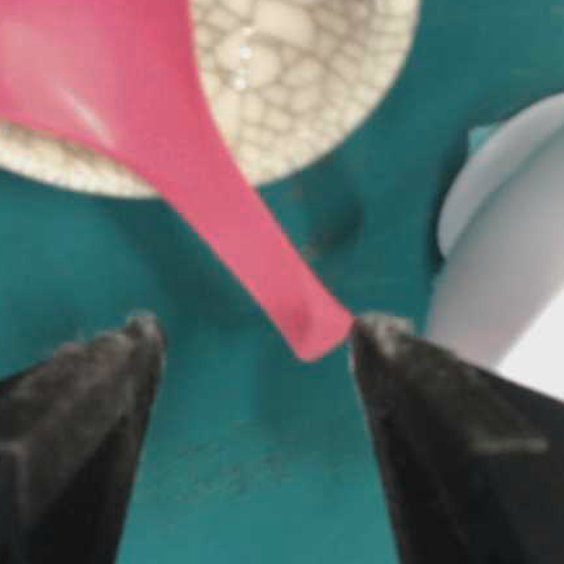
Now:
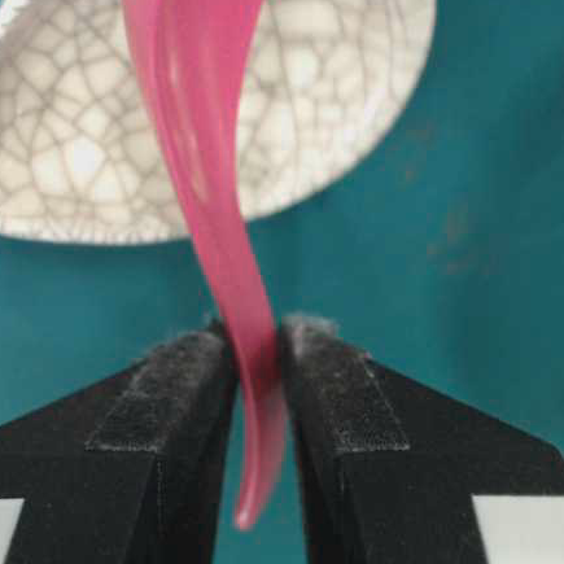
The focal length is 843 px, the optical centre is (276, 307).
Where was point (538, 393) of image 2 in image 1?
[319, 418]
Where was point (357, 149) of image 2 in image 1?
[293, 163]
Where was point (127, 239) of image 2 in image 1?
[56, 179]
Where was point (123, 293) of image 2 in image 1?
out of view
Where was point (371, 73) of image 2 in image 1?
[328, 96]
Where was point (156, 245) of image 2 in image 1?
[47, 189]
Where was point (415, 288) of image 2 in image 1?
hidden
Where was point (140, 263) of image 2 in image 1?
[25, 202]
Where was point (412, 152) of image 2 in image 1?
[305, 174]
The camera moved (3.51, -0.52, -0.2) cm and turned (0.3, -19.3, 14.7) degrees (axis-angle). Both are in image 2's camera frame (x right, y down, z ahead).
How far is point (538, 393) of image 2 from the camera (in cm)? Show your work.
Match in image 1: (319, 418)
Lens distortion: small
Corrected for the turn = (319, 418) rotated by (-0.3, 19.3, -14.7) degrees = (648, 378)
Shift in x = 648 - 538 = 110 px
Pixels from centre = 648 - 276 = 372 px
Depth = (focal length * move right - pixels from centre * move ahead) / shift = (843 * 3.51 - 372 * (-0.2)) / 110 = (2958.93 - (-74.4)) / 110 = 3033.33 / 110 = 27.6 cm
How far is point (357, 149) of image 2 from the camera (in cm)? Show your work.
Match in image 1: (293, 163)
Lens distortion: small
Corrected for the turn = (293, 163) rotated by (-0.3, 19.3, -14.7) degrees = (547, 122)
Shift in x = 547 - 357 = 190 px
Pixels from centre = 547 - 276 = 271 px
Depth = (focal length * move right - pixels from centre * move ahead) / shift = (843 * 3.51 - 271 * (-0.2)) / 190 = (2958.93 - (-54.2)) / 190 = 3013.13 / 190 = 15.9 cm
